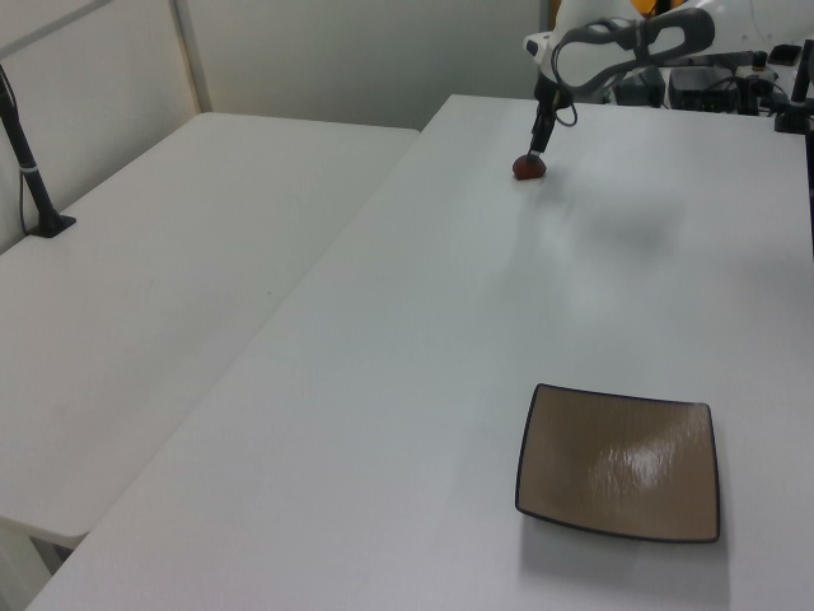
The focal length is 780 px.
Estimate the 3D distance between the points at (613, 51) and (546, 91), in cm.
23.8
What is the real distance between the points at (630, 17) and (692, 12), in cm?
17.9
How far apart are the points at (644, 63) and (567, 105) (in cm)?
27.6
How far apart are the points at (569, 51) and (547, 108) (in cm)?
21.0
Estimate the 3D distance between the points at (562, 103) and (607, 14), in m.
0.186
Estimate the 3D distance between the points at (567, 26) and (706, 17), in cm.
27.3
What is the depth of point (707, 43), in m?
1.073
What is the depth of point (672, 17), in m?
1.080
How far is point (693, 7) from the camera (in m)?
1.068
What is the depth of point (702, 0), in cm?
106.6
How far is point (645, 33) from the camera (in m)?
1.112
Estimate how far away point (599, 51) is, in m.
1.167
